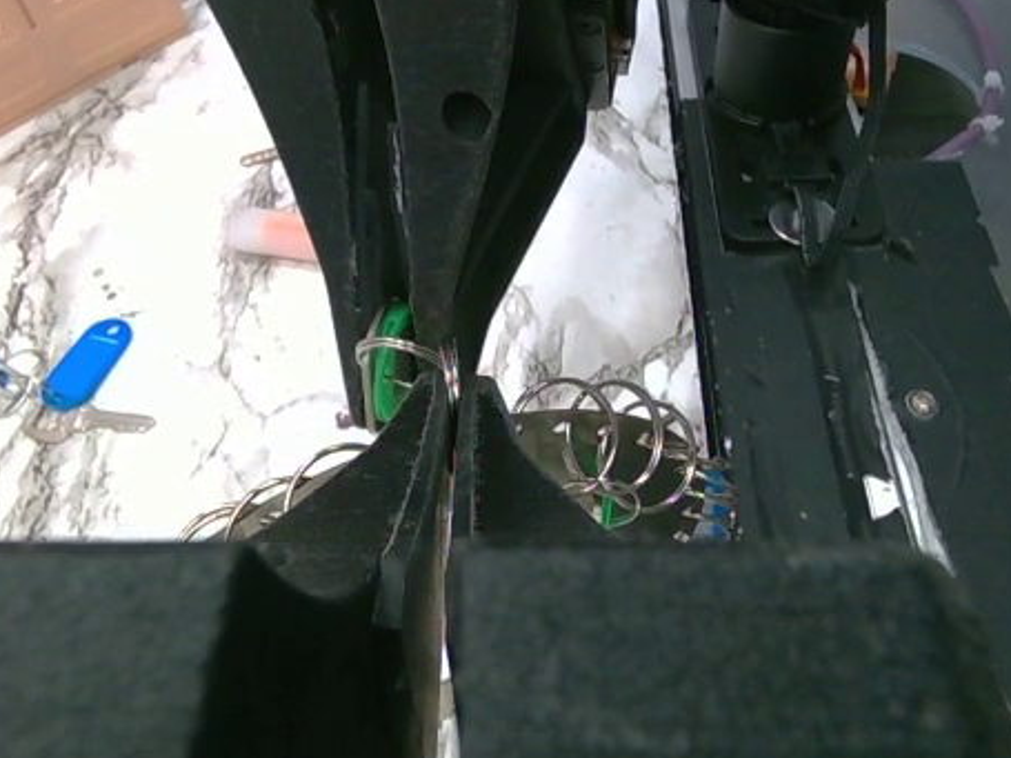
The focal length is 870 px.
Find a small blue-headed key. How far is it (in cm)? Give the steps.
Position in the image: (87, 363)
Opposite edges: (56, 407), (117, 320)
Size in the image = √((117 - 56)² + (407 - 320)²) = 106 px
Real size ≈ 4.6 cm
Distance = focal length × real size / size in the image = 870 × 4.6 / 106 = 37.8 cm
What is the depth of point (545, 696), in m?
0.030
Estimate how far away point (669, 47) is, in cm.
48.9
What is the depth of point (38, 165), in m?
0.464
